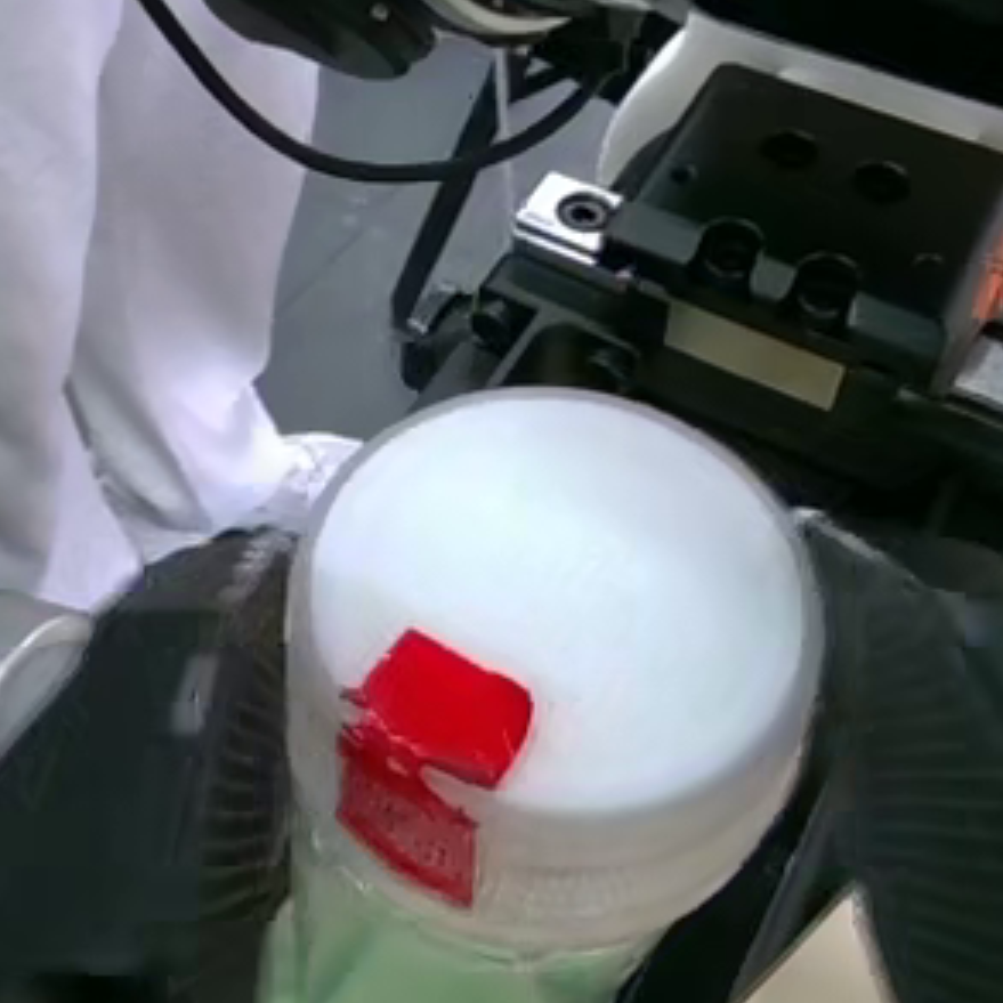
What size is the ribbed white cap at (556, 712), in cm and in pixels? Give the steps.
Physical size ≈ 4.1 cm
Edge pixels: (556, 391), (556, 946)
Size in pixels = 946 - 391 = 555 px
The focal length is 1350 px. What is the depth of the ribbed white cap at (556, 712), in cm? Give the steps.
Distance from the camera = focal length · physical size / size in pixels = 1350 · 4.1 / 555 = 10.0 cm
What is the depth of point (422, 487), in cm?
9.6
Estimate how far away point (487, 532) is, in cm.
9.4
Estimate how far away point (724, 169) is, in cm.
13.4
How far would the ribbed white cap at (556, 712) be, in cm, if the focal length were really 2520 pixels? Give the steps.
Distance from the camera = focal length · physical size / size in pixels = 2520 · 4.1 / 555 = 18.6 cm
